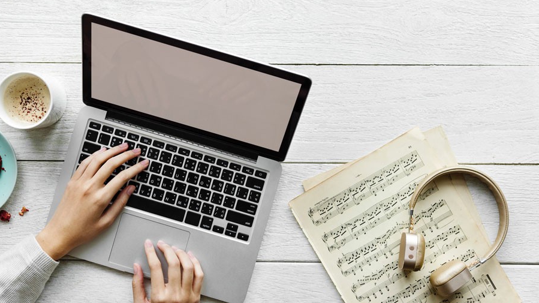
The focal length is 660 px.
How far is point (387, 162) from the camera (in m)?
1.00
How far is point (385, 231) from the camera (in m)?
0.99
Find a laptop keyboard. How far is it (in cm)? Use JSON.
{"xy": [185, 182], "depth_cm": 96.7}
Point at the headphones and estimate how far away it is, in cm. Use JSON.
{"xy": [454, 267], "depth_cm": 94.7}
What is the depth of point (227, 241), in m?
0.97
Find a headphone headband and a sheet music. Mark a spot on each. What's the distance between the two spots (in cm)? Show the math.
Headphone headband: pixel (488, 183), depth ≈ 97.2 cm
Sheet music: pixel (379, 219), depth ≈ 99.4 cm
Difference in the image plane ≈ 16.7 cm
Depth difference = 99.4 - 97.2 = 2.2 cm
Straight-line distance = √(difference in the image plane² + depth difference²) = √(16.7² + 2.2²) = 16.8 cm
